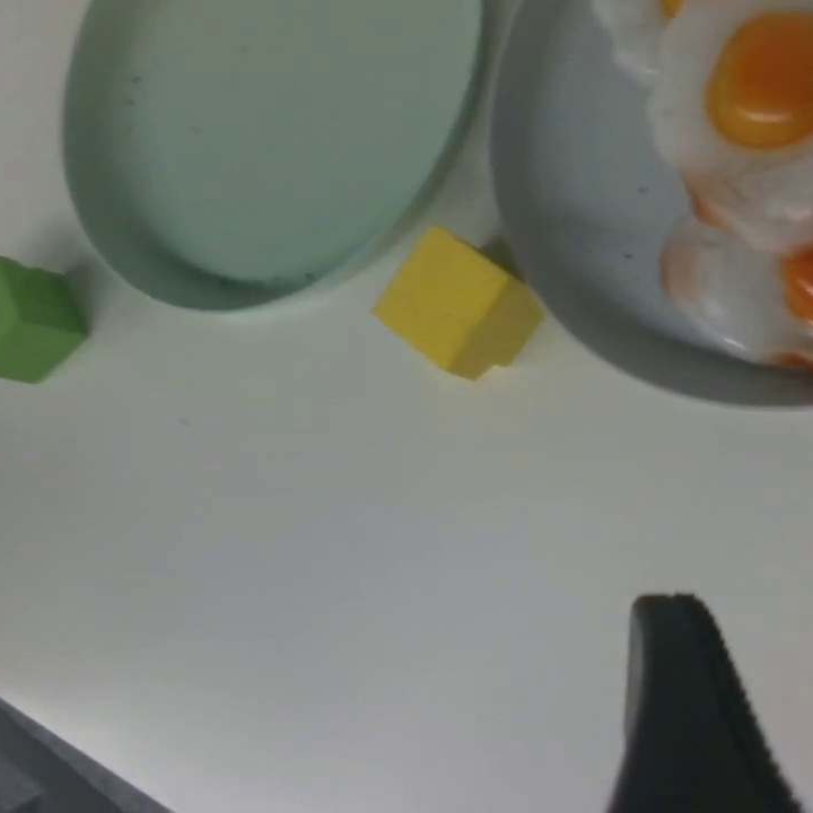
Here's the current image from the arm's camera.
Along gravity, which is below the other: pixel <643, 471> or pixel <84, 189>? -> Pixel <643, 471>
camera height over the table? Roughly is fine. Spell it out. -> Twelve inches
